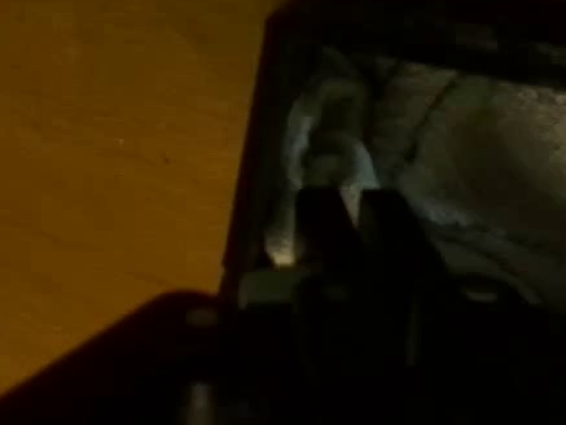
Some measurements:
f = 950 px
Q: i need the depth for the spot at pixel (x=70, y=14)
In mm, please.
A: About 305 millimetres
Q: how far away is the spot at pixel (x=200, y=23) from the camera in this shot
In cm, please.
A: About 29.9 centimetres
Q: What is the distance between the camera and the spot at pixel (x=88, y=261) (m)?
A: About 0.333 metres
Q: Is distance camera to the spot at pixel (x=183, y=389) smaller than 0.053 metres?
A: No
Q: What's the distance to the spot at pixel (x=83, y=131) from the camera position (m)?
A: About 0.318 metres
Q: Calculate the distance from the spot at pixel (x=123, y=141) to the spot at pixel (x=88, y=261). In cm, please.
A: About 4.7 centimetres
